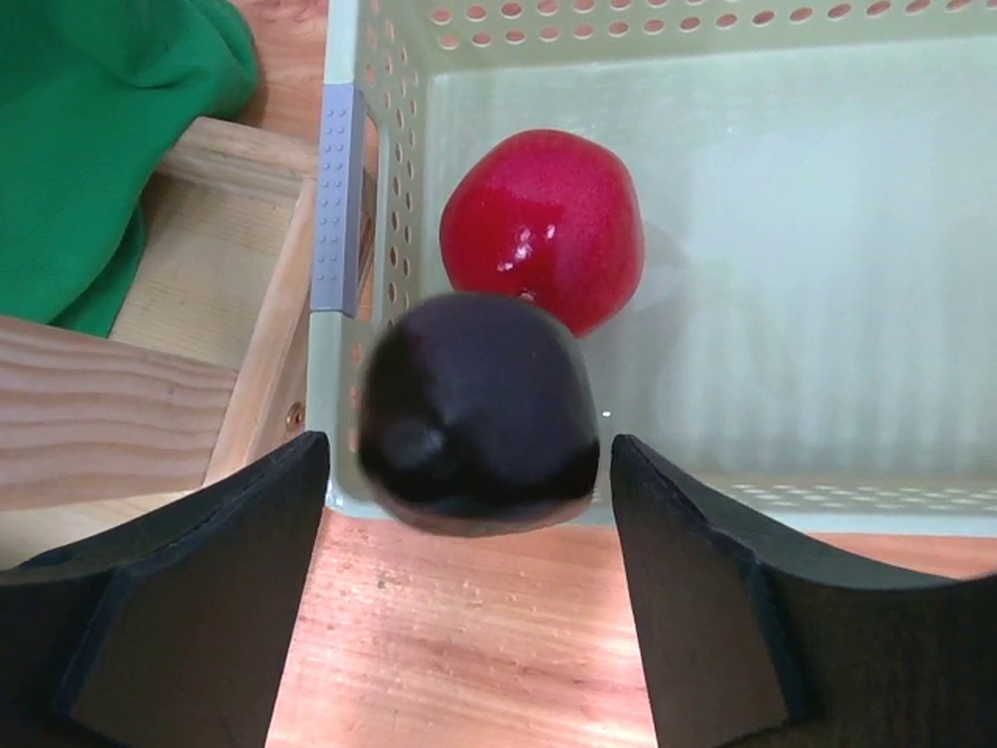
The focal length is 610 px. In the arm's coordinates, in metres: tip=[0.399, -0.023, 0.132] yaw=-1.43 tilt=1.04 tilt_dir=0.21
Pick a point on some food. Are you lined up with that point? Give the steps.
Food: pixel (541, 226)
Where the gripper would land, going straight down: (467, 449)
Offset right in the picture ≈ 0.017 m
Offset up in the picture ≈ 0.076 m
Picture right, in the arm's axes = (cos(yaw), sin(yaw)) = (cos(-1.43), sin(-1.43)) = (0.140, -0.990)
Picture up, in the arm's axes = (-sin(yaw), cos(yaw)) = (0.990, 0.140)
Move = offset right × picture right + offset up × picture up = 0.017 × (0.140, -0.990) + 0.076 × (0.990, 0.140) = (0.078, -0.006) m
New position = tip + move = (0.399, -0.023) + (0.078, -0.006) = (0.477, -0.029) m
Distance to move = √(0.078² + (-0.006)²) = 0.078 m
Lined up (within 0.02 m)? 0.078 ≥ 0.02, so no
